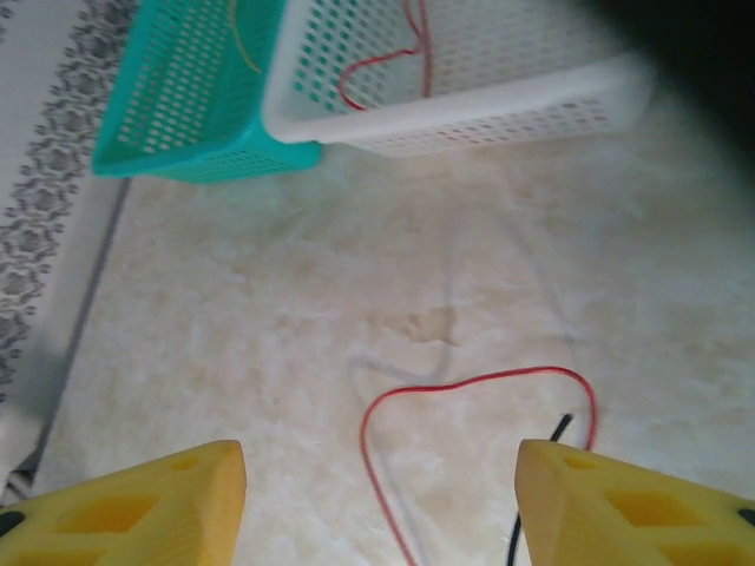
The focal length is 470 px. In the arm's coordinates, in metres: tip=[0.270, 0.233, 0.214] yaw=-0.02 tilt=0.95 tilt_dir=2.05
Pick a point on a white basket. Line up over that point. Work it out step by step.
White basket: at (580, 77)
Spot straight below the gripper: (589, 455)
Offset right in the picture: about 0.041 m
Offset up in the picture: about 0.154 m
Picture right, in the arm's axes = (cos(yaw), sin(yaw)) = (cos(-0.02), sin(-0.02)) = (1.000, -0.020)
Picture up, in the arm's axes = (-sin(yaw), cos(yaw)) = (0.020, 1.000)
Move = offset right * picture right + offset up * picture up = 0.041 * (1.000, -0.020) + 0.154 * (0.020, 1.000) = (0.044, 0.153) m
Target = tip + move = (0.270, 0.233) + (0.044, 0.153) = (0.314, 0.386) m
Distance to move = sqrt(0.044^2 + 0.153^2) = 0.159 m
Lined up already (within 0.02 m)? 0.159 >= 0.02, so no
